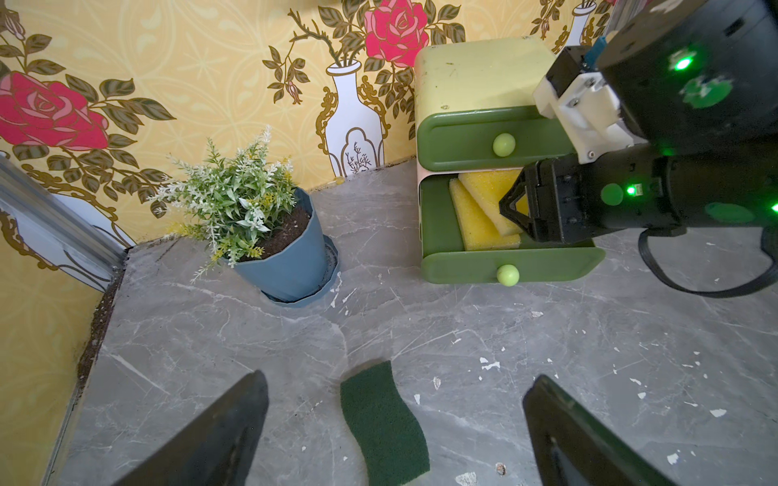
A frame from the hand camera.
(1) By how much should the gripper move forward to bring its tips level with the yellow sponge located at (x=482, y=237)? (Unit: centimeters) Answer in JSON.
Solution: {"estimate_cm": 22.0}
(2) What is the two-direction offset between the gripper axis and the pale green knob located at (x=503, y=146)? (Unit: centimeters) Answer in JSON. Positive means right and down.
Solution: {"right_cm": 11.9, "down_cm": -3.8}
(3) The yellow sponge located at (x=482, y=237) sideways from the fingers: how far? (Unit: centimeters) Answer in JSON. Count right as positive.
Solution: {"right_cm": 10.6}
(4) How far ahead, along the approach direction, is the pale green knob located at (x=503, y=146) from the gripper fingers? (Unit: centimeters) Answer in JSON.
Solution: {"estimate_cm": 23.4}
